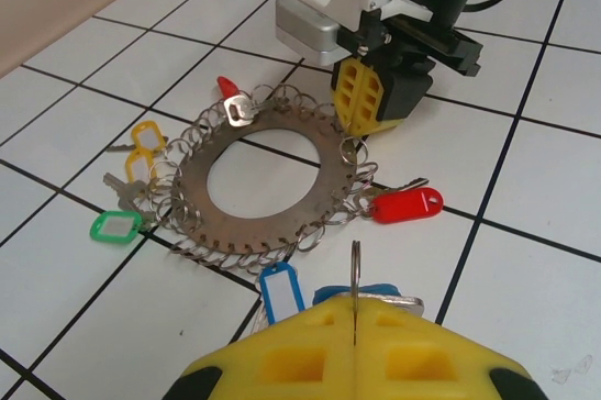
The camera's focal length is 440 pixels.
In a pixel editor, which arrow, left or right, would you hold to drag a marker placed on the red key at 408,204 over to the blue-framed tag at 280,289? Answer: left
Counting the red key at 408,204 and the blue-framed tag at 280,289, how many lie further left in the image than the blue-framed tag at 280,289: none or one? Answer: none
